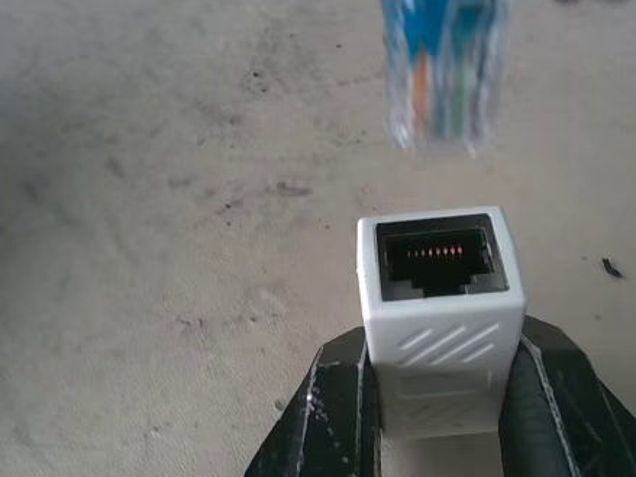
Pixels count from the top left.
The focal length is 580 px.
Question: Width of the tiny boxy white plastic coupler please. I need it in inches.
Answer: 0.8

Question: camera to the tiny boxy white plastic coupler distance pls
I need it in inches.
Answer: 3.0

